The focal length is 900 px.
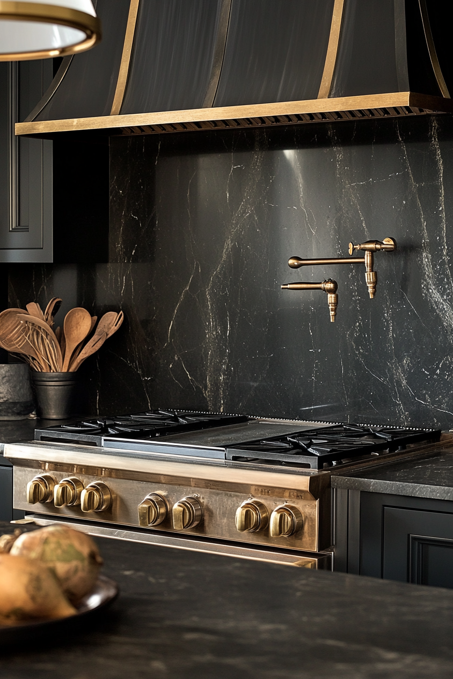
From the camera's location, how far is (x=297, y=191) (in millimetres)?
2901

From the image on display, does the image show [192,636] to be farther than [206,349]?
No

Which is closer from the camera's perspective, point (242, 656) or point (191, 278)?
point (242, 656)

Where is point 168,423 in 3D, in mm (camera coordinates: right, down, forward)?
(-177, 256, 2748)

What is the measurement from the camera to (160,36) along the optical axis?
2791 millimetres

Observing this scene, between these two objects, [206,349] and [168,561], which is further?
[206,349]

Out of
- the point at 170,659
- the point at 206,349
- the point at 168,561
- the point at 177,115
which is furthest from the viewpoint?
the point at 206,349

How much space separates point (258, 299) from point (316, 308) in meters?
0.22

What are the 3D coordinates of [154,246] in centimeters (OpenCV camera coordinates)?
(-26, -33, 322)

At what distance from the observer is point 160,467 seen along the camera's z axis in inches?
89.6

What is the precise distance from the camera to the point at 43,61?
3.09 m

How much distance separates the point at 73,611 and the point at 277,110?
1781mm

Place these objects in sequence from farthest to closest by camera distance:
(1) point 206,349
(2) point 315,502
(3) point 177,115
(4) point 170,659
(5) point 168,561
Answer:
(1) point 206,349 → (3) point 177,115 → (2) point 315,502 → (5) point 168,561 → (4) point 170,659

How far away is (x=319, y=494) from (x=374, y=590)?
981 mm

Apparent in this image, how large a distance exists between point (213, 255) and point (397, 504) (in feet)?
4.27

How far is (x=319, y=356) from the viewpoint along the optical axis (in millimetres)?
2879

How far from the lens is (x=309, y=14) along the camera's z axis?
2.54 m

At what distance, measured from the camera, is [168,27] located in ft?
9.15

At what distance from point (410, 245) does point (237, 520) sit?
3.47 ft

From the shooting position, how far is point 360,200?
2.79 m

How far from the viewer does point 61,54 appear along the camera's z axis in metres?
1.24

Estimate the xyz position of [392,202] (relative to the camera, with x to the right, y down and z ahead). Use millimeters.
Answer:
(500, -414, 2731)

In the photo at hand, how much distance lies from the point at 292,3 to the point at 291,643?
6.87ft
